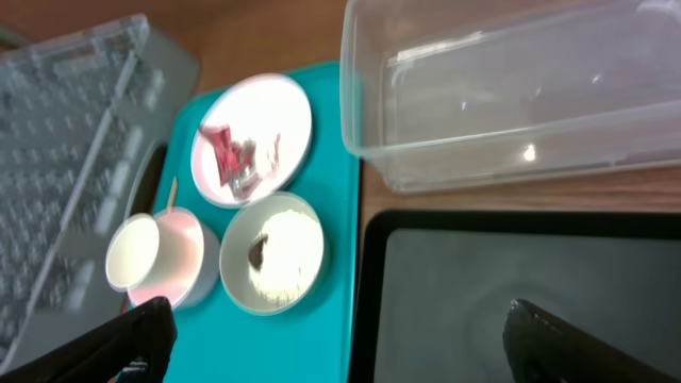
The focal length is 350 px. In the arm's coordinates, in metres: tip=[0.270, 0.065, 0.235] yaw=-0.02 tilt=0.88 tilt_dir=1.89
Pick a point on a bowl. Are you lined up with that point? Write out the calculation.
Bowl: pixel (242, 233)
Spot straight below the gripper: (440, 325)
Offset right in the picture ≈ -0.199 m
Offset up in the picture ≈ 0.093 m
Picture right, in the arm's axes = (cos(yaw), sin(yaw)) = (cos(-0.02), sin(-0.02)) = (1.000, -0.020)
Picture up, in the arm's axes = (-sin(yaw), cos(yaw)) = (0.020, 1.000)
Move = offset right × picture right + offset up × picture up = -0.199 × (1.000, -0.020) + 0.093 × (0.020, 1.000) = (-0.197, 0.097) m
Target = tip + move = (0.270, 0.065) + (-0.197, 0.097) = (0.073, 0.162) m
Distance to move = √((-0.197)² + 0.097²) = 0.220 m
Lined up (within 0.02 m)? 0.220 ≥ 0.02, so no
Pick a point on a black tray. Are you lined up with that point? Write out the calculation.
Black tray: pixel (590, 264)
Spot straight below the gripper: (440, 325)
Offset right in the picture ≈ 0.122 m
Offset up in the picture ≈ 0.045 m
Picture right, in the arm's axes = (cos(yaw), sin(yaw)) = (cos(-0.02), sin(-0.02)) = (1.000, -0.020)
Picture up, in the arm's axes = (-sin(yaw), cos(yaw)) = (0.020, 1.000)
Move = offset right × picture right + offset up × picture up = 0.122 × (1.000, -0.020) + 0.045 × (0.020, 1.000) = (0.123, 0.043) m
Target = tip + move = (0.270, 0.065) + (0.123, 0.043) = (0.393, 0.108) m
Distance to move = √(0.123² + 0.043²) = 0.130 m
Lined up (within 0.02 m)? 0.130 ≥ 0.02, so no
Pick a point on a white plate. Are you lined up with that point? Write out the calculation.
White plate: pixel (261, 106)
Spot straight below the gripper: (440, 325)
Offset right in the picture ≈ -0.212 m
Offset up in the picture ≈ 0.281 m
Picture right, in the arm's axes = (cos(yaw), sin(yaw)) = (cos(-0.02), sin(-0.02)) = (1.000, -0.020)
Picture up, in the arm's axes = (-sin(yaw), cos(yaw)) = (0.020, 1.000)
Move = offset right × picture right + offset up × picture up = -0.212 × (1.000, -0.020) + 0.281 × (0.020, 1.000) = (-0.206, 0.285) m
Target = tip + move = (0.270, 0.065) + (-0.206, 0.285) = (0.064, 0.350) m
Distance to move = √((-0.206)² + 0.285²) = 0.352 m
Lined up (within 0.02 m)? 0.352 ≥ 0.02, so no
